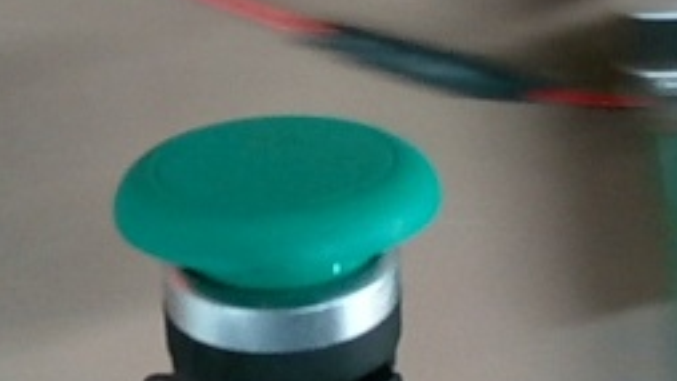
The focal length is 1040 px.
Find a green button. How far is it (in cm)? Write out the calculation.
Location: (265, 203)
Edges: (115, 203), (438, 203)
Apparent size = 438 - 115 = 323 px
Physical size: about 3.9 cm
Depth = focal length * physical size / apparent size = 1040 * 3.9 / 323 = 12.6 cm
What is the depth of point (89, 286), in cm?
27.7
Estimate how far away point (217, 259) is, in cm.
11.6
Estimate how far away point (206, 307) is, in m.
0.12
